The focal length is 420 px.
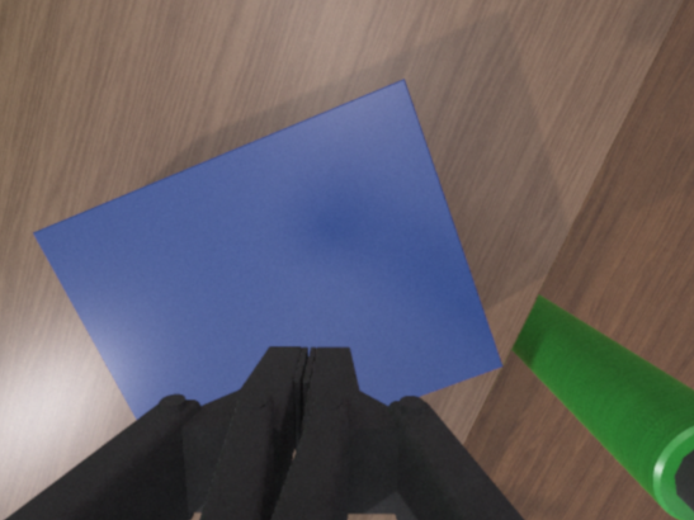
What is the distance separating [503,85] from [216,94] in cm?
18.6

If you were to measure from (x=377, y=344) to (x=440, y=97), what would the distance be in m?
0.165

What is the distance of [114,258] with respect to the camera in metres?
0.219

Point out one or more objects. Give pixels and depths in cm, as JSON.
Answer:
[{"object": "box", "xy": [282, 263], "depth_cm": 22.0}]

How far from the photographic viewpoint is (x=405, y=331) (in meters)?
0.228

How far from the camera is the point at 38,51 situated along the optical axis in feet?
0.869

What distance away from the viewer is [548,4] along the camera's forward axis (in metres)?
0.262

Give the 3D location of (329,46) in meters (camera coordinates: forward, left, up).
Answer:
(0.266, 0.011, 0.136)

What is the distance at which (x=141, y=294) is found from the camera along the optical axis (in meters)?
0.223

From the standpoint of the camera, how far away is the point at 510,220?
0.948 feet

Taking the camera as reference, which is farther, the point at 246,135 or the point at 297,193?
the point at 246,135

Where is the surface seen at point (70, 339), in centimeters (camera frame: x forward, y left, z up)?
(30.4, 20.1, -5.8)

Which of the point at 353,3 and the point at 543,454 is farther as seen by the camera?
the point at 543,454

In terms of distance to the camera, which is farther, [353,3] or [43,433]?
[43,433]

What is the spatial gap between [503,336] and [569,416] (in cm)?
93.4

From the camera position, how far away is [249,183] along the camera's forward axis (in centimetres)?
21.2

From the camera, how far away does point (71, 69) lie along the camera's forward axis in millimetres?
267

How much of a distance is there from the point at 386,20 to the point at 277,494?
271mm
